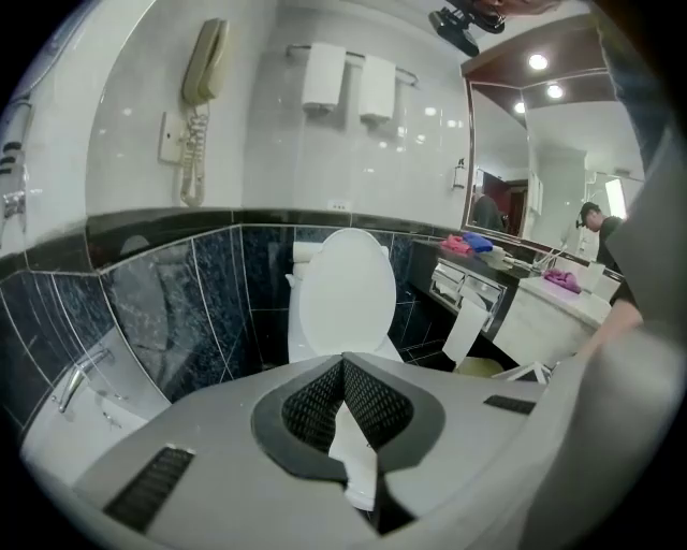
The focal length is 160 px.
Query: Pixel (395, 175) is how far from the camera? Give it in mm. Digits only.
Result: 659
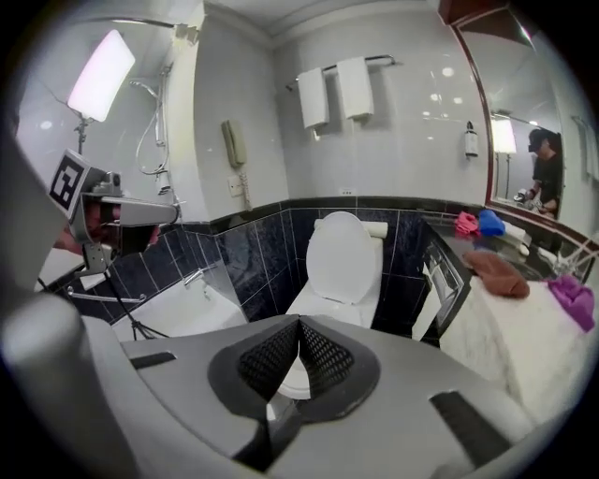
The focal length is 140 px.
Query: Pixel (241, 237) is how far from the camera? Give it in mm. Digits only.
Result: 668
